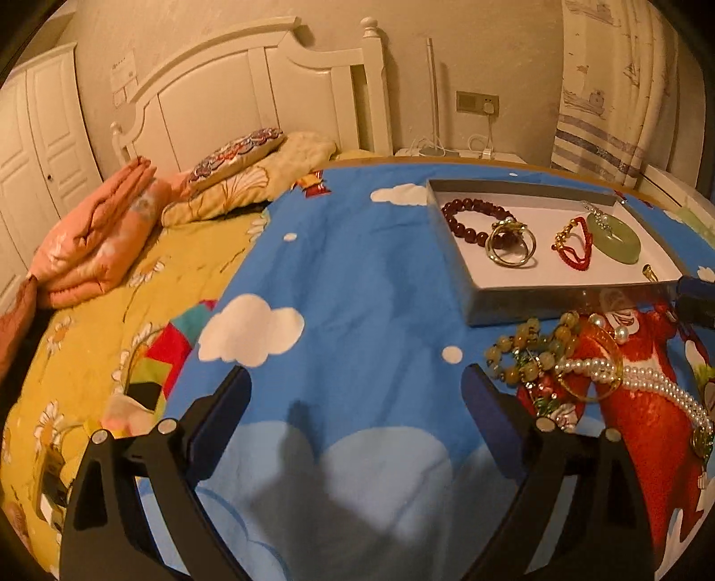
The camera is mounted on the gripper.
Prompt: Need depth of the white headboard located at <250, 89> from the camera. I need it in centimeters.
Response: around 83.7 cm

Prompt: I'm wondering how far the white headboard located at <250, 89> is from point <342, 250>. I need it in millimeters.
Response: around 1083 mm

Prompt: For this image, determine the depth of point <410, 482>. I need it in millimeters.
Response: around 103 mm

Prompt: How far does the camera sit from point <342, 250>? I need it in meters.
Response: around 0.237 m

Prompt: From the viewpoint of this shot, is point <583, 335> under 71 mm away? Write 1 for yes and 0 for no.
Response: 0

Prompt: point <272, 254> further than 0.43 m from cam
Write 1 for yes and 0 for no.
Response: 0

